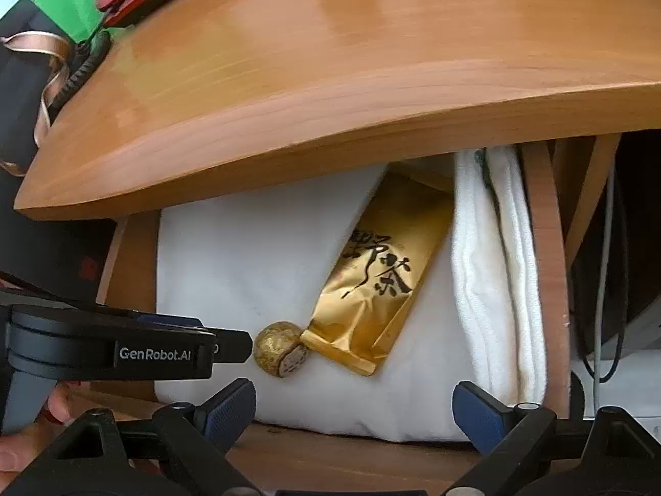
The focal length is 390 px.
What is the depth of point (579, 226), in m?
0.242
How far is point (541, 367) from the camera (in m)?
0.144
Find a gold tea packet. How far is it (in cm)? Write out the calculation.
Position in the image: (383, 283)
Edge pixels: (335, 362), (424, 184)
Size in the image = √((424 - 335)² + (362 - 184)²) = 199 px
Physical size ≈ 12.6 cm
Distance from the camera = focal length × physical size / size in the image = 390 × 12.6 / 199 = 24.7 cm
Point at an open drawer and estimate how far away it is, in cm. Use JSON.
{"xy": [554, 263], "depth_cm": 15.6}
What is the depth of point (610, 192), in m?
0.264
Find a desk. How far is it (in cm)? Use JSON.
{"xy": [352, 63], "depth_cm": 12.0}
